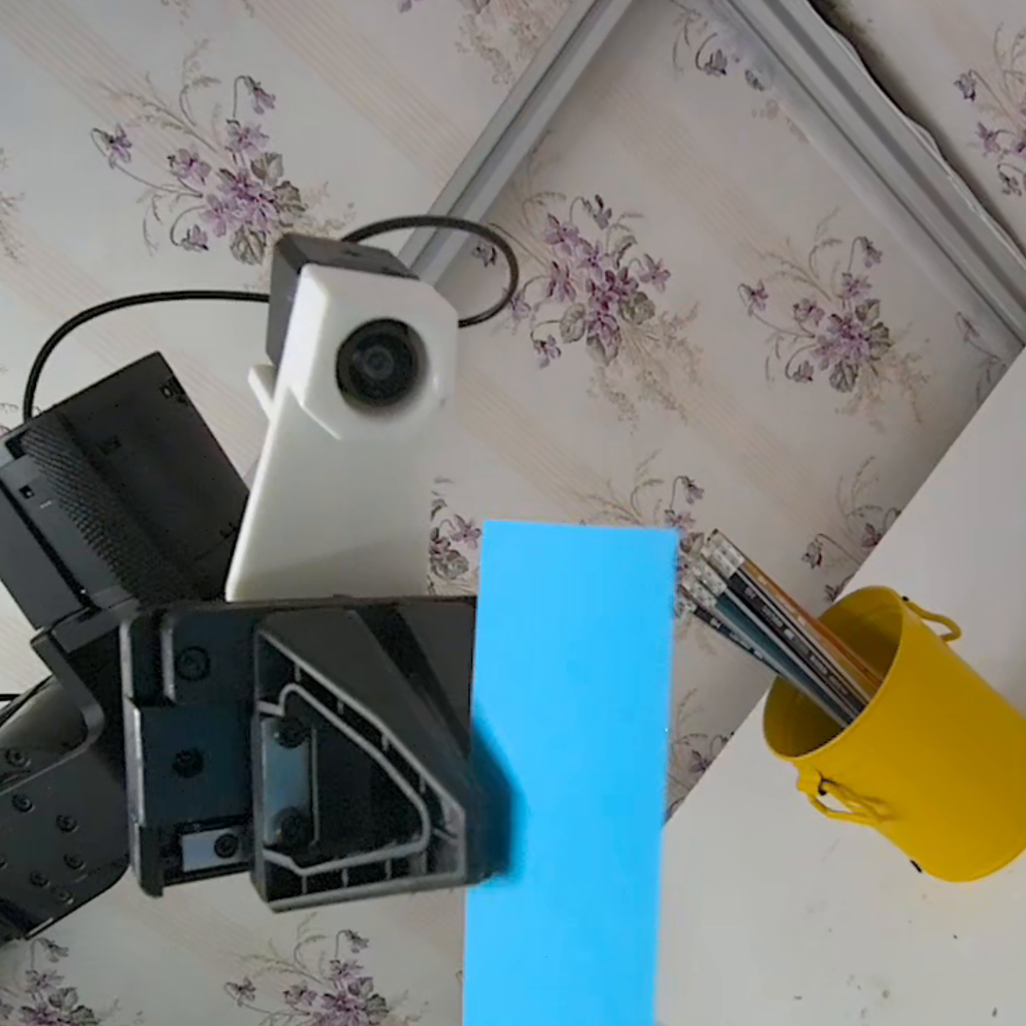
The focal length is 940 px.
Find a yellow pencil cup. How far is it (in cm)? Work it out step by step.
Pixel: (941, 768)
Edges: (858, 822), (972, 669)
Span in the image = √((972 - 858)² + (822 - 669)²) = 191 px
Real span ≈ 8.6 cm
Depth = focal length · real span / span in the image = 940 · 8.6 / 191 = 42.3 cm
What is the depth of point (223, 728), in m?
0.221
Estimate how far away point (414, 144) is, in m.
0.644
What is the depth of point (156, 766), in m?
0.220
